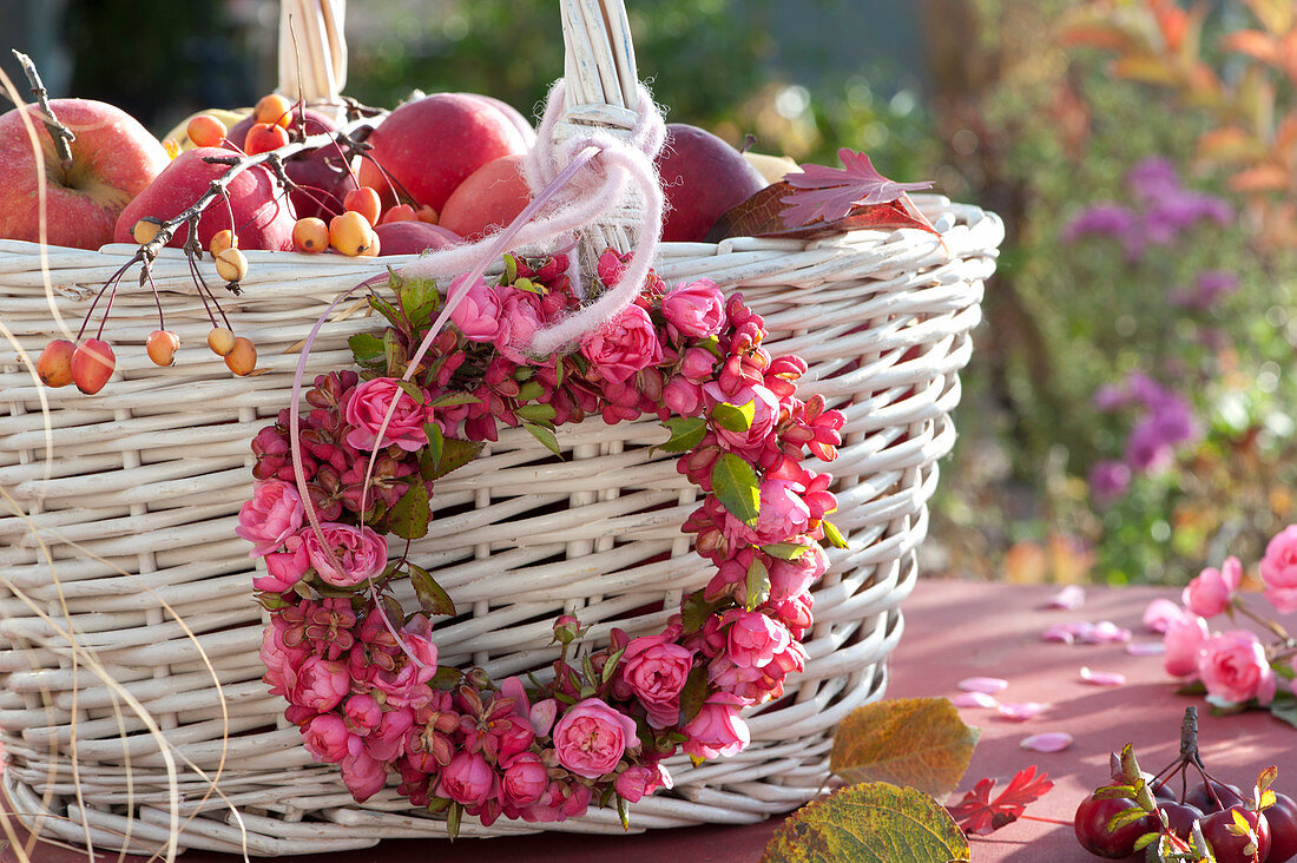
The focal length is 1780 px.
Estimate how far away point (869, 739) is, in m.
0.795
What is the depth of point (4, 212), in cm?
76.4
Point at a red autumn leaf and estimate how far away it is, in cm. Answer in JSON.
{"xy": [840, 190], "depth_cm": 74.7}
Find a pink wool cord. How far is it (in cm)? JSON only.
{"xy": [578, 211], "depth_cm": 69.1}
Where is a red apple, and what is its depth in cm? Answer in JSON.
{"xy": [244, 201], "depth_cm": 74.2}
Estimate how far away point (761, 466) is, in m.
0.706
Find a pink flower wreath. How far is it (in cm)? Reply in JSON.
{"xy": [435, 434], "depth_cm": 67.3}
